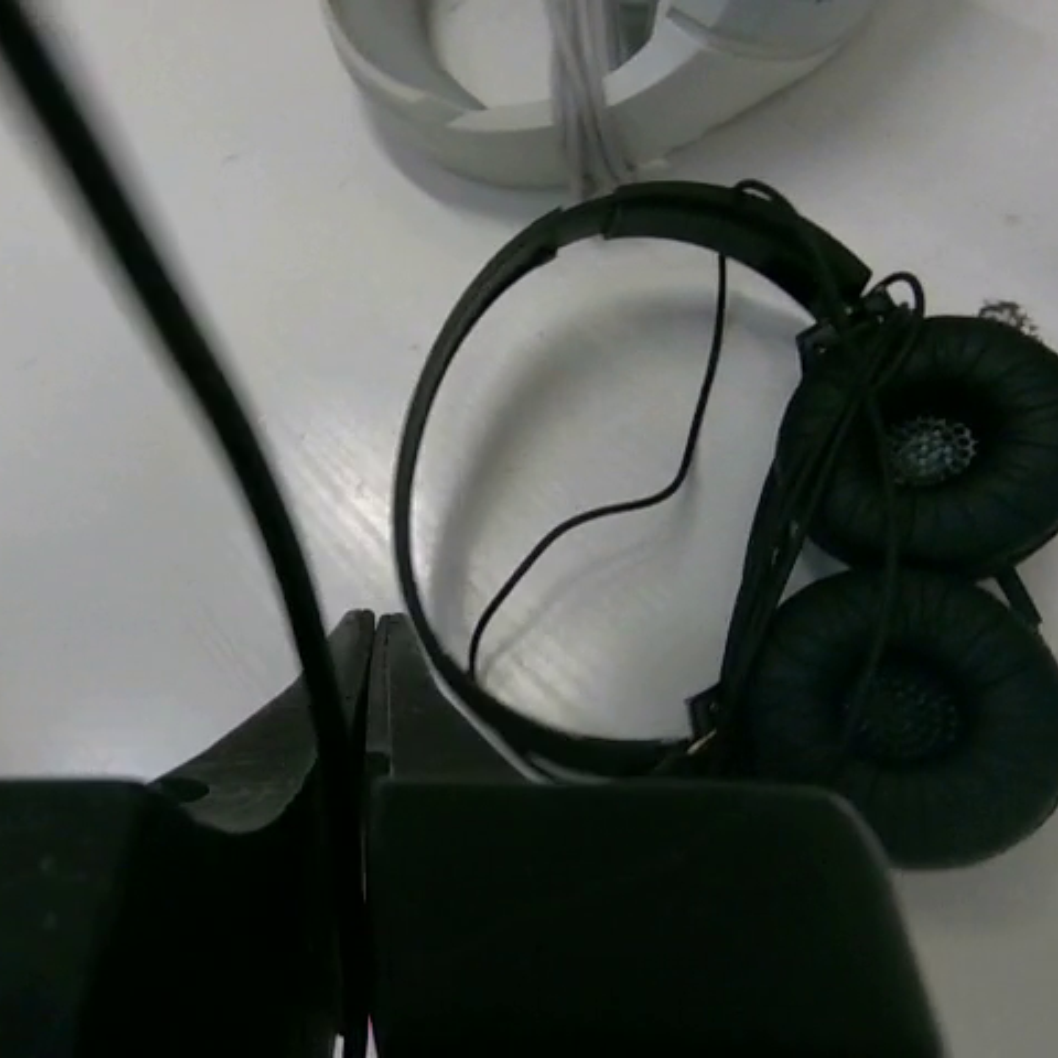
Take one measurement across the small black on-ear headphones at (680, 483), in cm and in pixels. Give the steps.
Actual span: about 15.2 cm
Endpoints: (408, 411), (1015, 572)
Apparent span = sqrt((1015 - 408)^2 + (572 - 411)^2) = 628 px
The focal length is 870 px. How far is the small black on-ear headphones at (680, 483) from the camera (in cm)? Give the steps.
Distance from the camera = focal length * actual span / apparent span = 870 * 15.2 / 628 = 21.1 cm
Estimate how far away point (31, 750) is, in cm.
26.9
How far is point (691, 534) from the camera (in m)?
0.250
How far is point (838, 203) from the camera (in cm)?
27.7
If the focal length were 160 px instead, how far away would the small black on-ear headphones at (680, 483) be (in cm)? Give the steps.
Distance from the camera = focal length * actual span / apparent span = 160 * 15.2 / 628 = 3.9 cm
